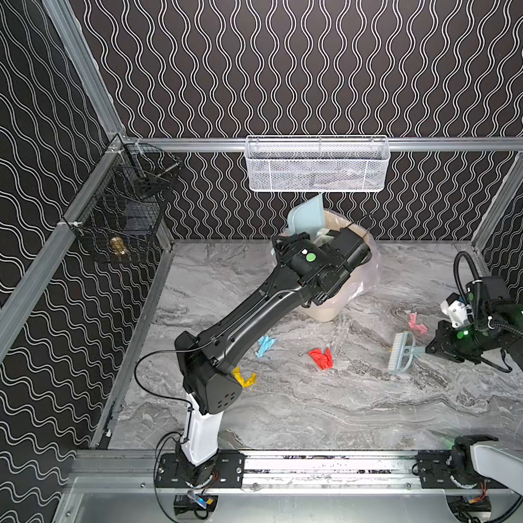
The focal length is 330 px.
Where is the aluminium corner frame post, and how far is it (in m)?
(74, 36), 0.733 m
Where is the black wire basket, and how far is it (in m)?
(120, 214), 0.941 m
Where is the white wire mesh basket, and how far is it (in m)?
(333, 164), 1.039 m
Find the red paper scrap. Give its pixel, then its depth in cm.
(324, 359), 91.1 cm
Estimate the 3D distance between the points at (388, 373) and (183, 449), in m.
0.546
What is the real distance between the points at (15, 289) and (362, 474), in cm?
82.5
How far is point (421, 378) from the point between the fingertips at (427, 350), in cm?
19.0
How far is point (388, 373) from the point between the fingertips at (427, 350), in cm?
19.4
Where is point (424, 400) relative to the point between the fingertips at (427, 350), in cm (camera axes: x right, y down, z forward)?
3.4, 16.0, 11.6
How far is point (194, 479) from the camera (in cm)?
65.9
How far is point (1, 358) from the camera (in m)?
0.543
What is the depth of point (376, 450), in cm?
79.5
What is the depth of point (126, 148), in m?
0.929
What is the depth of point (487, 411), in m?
0.848
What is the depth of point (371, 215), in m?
1.181
